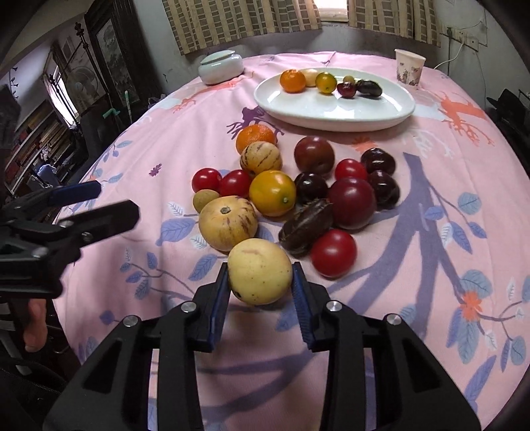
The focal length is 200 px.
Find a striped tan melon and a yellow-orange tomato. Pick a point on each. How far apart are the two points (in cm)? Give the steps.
Striped tan melon: at (228, 222), depth ~ 14.3 cm
Yellow-orange tomato: at (272, 192), depth ~ 15.2 cm
Difference in the image plane ~ 3.8 cm
Depth difference = 15.2 - 14.3 = 0.9 cm
Total distance = sqrt(difference in the image plane**2 + depth difference**2) = sqrt(3.8**2 + 0.9**2) = 3.9 cm
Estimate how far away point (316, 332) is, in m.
0.065
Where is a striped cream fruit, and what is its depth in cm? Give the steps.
Pixel: (261, 158)
Edge pixels: (239, 162), (280, 152)
Size in the image = sqrt((280 - 239)**2 + (162 - 152)**2) = 42 px
Actual size ~ 3.8 cm
Distance from the camera = focal length * actual size / size in the image = 200 * 3.8 / 42 = 18.1 cm
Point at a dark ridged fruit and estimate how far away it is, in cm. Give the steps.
Pixel: (306, 225)
Edge pixels: (294, 214), (319, 237)
Size in the image = sqrt((319 - 294)**2 + (237 - 214)**2) = 34 px
Actual size ~ 2.2 cm
Distance from the camera = focal length * actual size / size in the image = 200 * 2.2 / 34 = 12.9 cm
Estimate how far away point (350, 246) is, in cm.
11.9
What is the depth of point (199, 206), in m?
0.177
